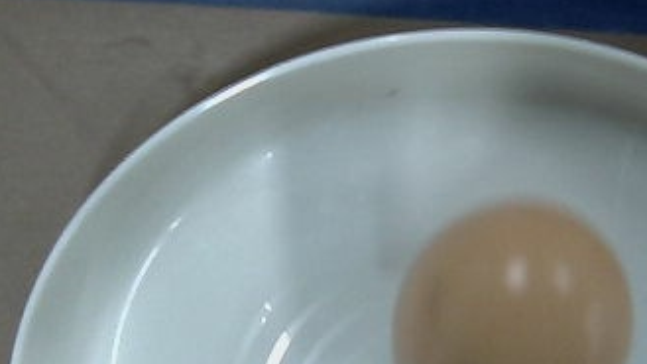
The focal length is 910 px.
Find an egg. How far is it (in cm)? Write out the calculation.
Position in the image: (516, 325)
Edge pixels: (394, 332), (632, 332)
Apparent size = 632 - 394 = 238 px
True size ≈ 5.0 cm
Depth = focal length × true size / apparent size = 910 × 5.0 / 238 = 19.1 cm
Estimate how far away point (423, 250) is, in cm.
18.6
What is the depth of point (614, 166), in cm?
17.8
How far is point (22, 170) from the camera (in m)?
0.18
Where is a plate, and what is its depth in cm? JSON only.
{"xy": [166, 329], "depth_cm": 19.2}
